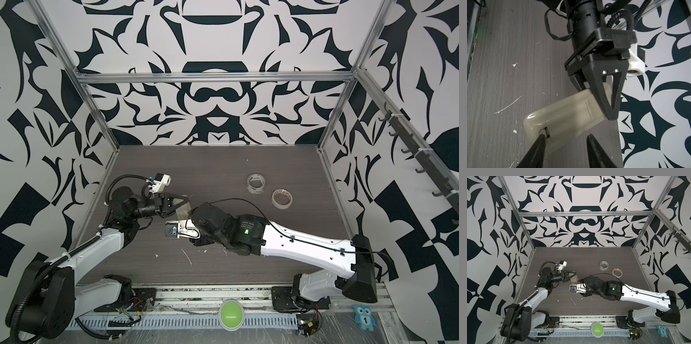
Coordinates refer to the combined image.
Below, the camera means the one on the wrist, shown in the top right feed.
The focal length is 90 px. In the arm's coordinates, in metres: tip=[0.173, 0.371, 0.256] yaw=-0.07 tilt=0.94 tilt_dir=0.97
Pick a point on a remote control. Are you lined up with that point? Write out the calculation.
Remote control: at (566, 114)
Spot straight below the gripper: (558, 136)
Gap right in the picture ≈ 0.009 m
Gap up in the picture ≈ 0.022 m
Picture right, in the arm's axes = (cos(yaw), sin(yaw)) = (cos(-0.07), sin(-0.07)) = (0.998, -0.070)
Picture up, in the arm's axes = (-sin(yaw), cos(yaw)) = (0.070, 0.998)
Move = gap right × picture right + gap up × picture up = 0.009 × (0.998, -0.070) + 0.022 × (0.070, 0.998) = (0.011, 0.021) m
Goal = tip + move = (0.173, 0.371) + (0.011, 0.021) = (0.184, 0.392) m
Length of the move = √(0.011² + 0.021²) = 0.024 m
Lined up (within 0.02 m)? 0.024 ≥ 0.02, so no
